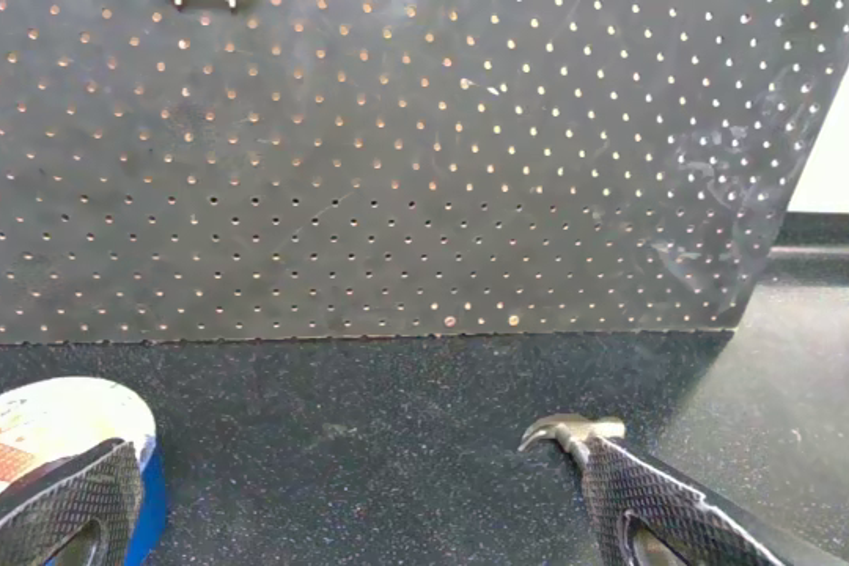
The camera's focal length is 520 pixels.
Does the left side of the frame lie nearer to the pegboard at x=283, y=167 than the right side does?
a. yes
b. no

a

The tape roll at x=46, y=422 lands on which side, right or left, if the image is flipped top-to-bottom?
a. left
b. right

a

